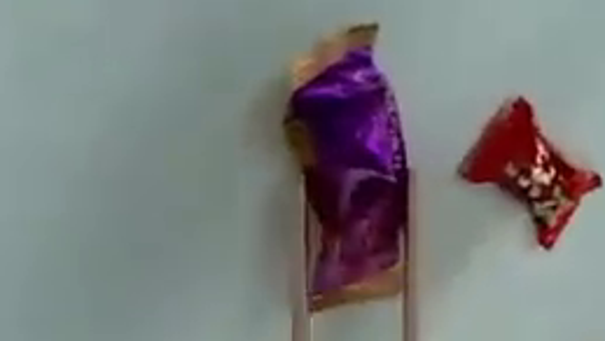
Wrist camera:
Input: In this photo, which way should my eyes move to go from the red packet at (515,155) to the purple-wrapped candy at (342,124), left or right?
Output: Left.
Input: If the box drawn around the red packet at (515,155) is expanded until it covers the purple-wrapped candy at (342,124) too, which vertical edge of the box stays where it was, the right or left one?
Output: Right.
